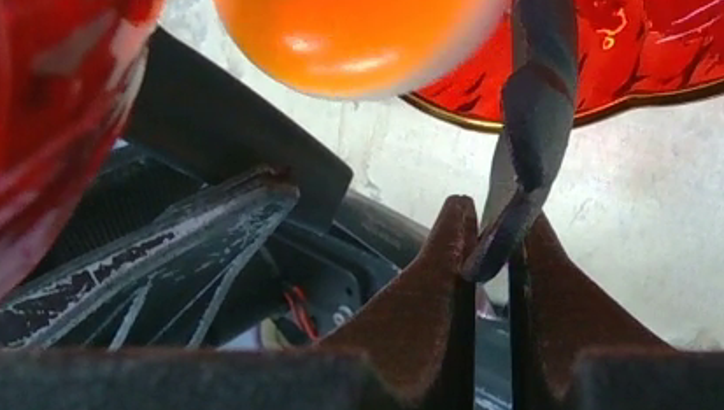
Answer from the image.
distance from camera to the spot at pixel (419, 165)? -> 40.2 cm.
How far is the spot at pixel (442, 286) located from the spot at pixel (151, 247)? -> 9.1 cm.
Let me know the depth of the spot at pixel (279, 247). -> 52.1 cm.
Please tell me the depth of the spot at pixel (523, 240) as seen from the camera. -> 11.4 cm.
